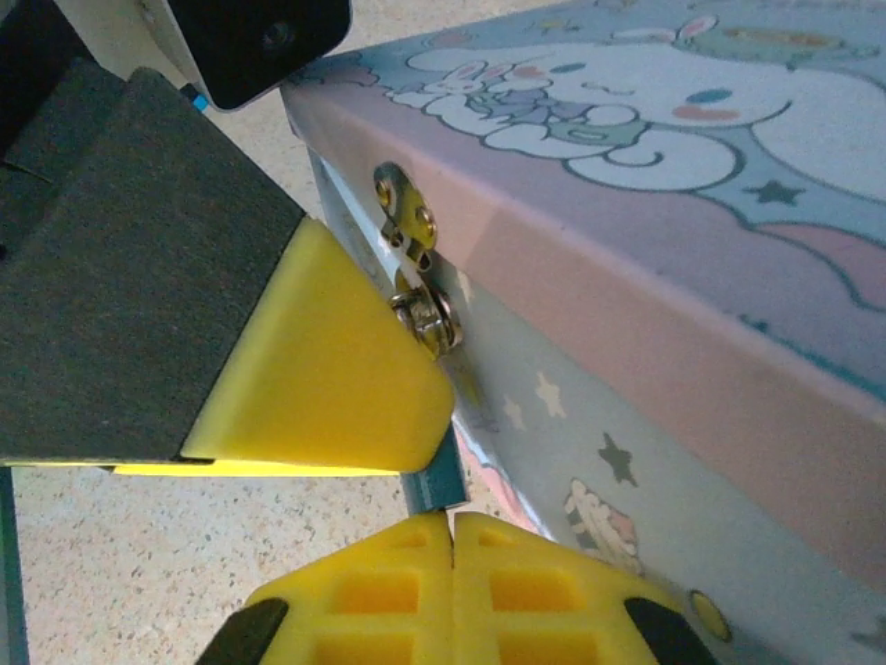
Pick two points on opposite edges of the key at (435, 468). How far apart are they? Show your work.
True span ≈ 1.1 cm
Edges: (400, 477), (462, 462)
Apparent span = sqrt((462 - 400)^2 + (477 - 462)^2) = 64 px
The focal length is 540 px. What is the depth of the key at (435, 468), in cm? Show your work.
Depth = focal length * true span / apparent span = 540 * 1.1 / 64 = 9.3 cm
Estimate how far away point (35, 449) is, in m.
0.06
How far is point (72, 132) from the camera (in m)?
0.07
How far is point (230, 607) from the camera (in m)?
0.22
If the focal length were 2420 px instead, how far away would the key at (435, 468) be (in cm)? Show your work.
Depth = focal length * true span / apparent span = 2420 * 1.1 / 64 = 41.6 cm
